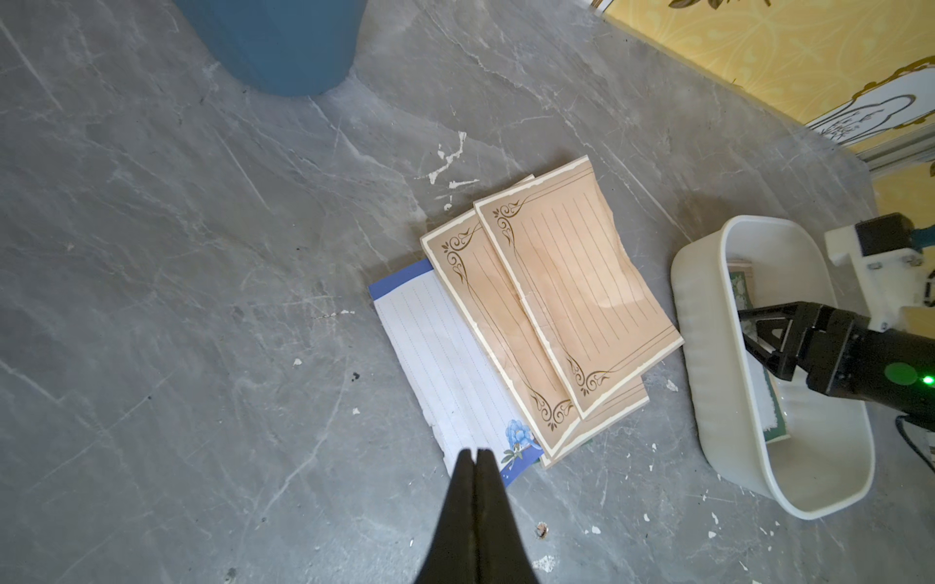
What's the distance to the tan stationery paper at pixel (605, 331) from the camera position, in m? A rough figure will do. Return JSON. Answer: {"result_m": 0.28}
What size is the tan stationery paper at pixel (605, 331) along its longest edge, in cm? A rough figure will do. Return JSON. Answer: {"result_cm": 18}
